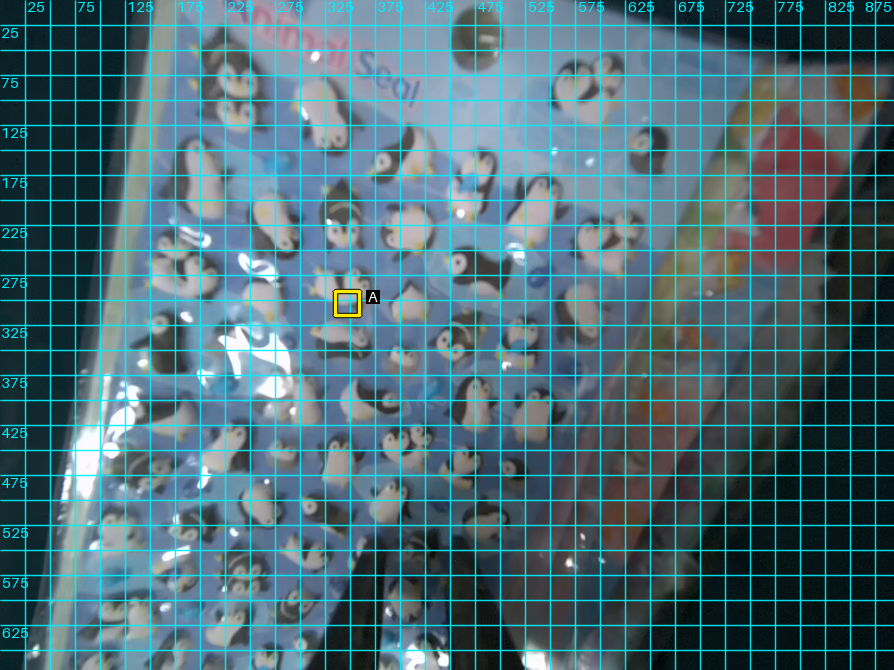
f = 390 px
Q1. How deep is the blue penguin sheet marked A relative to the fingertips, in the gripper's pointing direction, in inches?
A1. About 0.7 inches along the axis.

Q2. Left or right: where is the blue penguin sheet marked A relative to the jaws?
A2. The answer is left.

